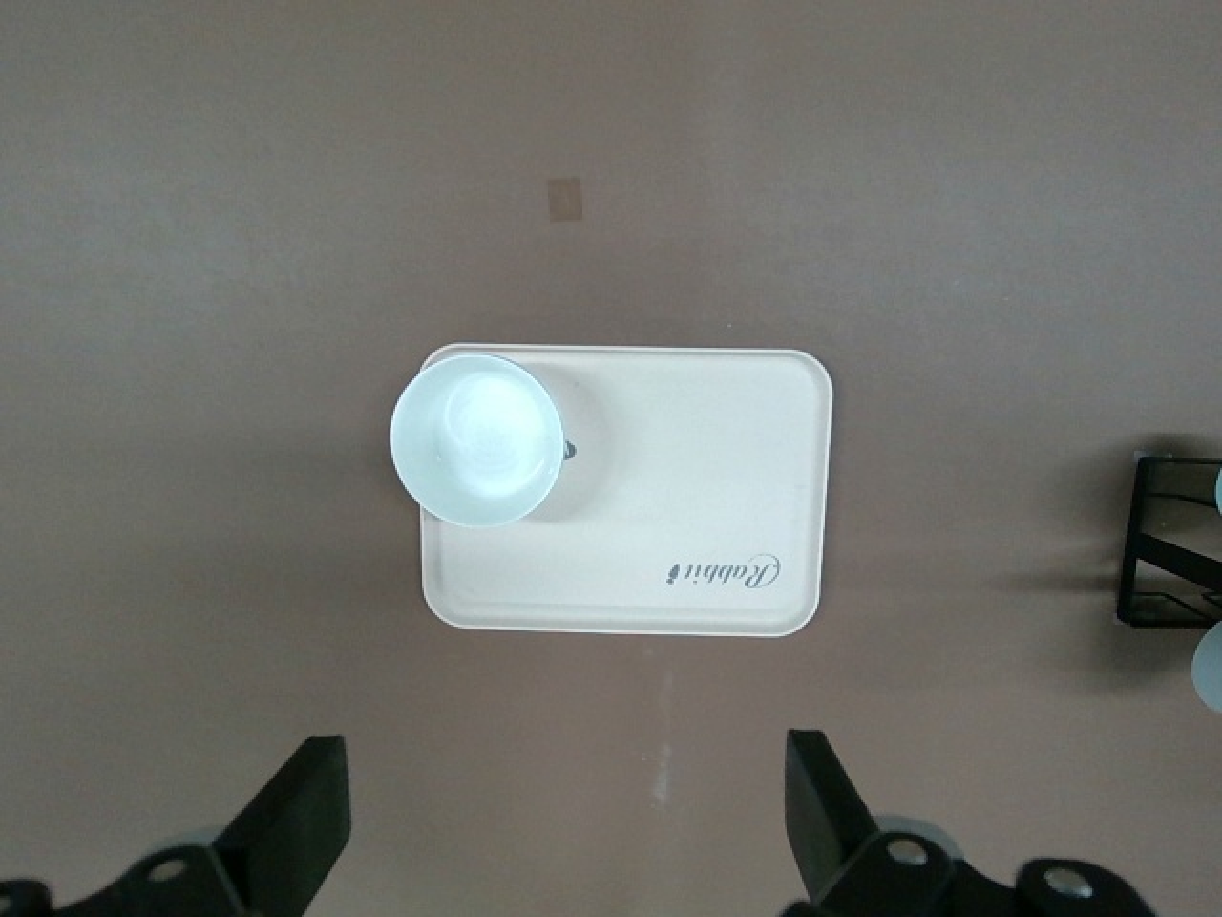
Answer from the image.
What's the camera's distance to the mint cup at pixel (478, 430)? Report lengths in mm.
Close to 545 millimeters.

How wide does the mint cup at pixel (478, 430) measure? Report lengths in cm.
Around 12.0 centimeters, I'd say.

